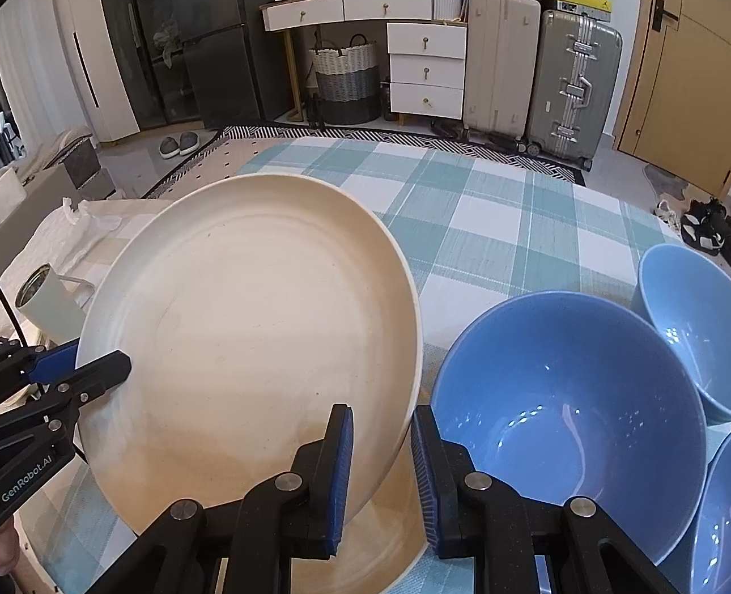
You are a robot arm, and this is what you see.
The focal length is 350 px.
Has the surface at <464, 342> got more than 10 cm of space between it and the camera?
yes

Has the surface at <608, 81> got more than 70 cm of space between it and the camera?
yes

Has the surface at <514, 179> got more than 100 cm of space between it and the camera?
no

Has the surface at <128, 129> got more than 120 cm of space between it and the camera?
yes

Has the surface at <256, 521> got more than 3 cm of space between it and the camera?
yes

